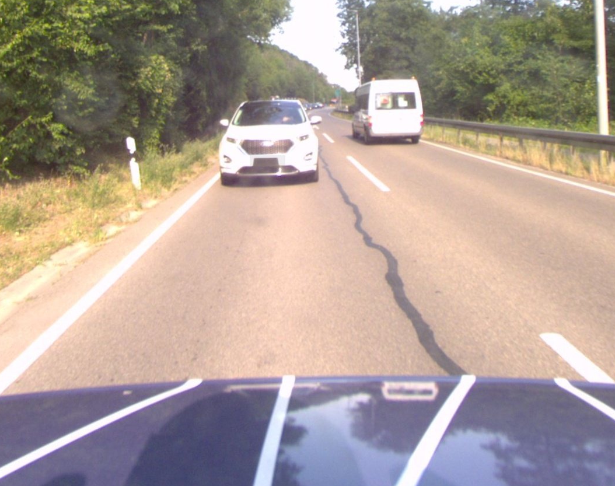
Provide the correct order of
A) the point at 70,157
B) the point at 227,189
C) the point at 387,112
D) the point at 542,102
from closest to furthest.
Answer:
the point at 70,157, the point at 227,189, the point at 387,112, the point at 542,102

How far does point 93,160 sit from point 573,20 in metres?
22.6

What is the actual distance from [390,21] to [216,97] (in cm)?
4349

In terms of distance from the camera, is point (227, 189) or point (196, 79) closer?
point (227, 189)

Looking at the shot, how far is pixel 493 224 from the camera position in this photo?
7.22m

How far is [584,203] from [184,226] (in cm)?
614

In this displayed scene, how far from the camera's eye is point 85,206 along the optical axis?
7.85 metres

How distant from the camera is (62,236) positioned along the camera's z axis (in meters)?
6.74

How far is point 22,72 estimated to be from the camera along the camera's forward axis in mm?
8094

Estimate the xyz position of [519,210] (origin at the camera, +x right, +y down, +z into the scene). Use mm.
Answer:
(3086, -519, 8007)

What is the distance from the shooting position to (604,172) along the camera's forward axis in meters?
9.59

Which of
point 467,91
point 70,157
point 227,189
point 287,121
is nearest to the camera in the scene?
point 70,157

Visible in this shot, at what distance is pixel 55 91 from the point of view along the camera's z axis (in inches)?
318

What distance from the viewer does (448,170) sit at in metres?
12.9

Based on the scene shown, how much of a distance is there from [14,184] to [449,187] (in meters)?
7.71

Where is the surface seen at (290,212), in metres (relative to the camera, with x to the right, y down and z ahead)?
(-0.28, -0.49, 8.25)

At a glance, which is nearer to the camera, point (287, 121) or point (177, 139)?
point (287, 121)

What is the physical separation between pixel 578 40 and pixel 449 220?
21698mm

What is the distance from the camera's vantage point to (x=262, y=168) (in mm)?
9663

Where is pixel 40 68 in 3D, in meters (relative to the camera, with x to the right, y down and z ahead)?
(-4.28, -2.73, 7.93)

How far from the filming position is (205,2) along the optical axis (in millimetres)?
17051

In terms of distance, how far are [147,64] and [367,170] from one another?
5.84 meters

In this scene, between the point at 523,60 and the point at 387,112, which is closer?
the point at 387,112
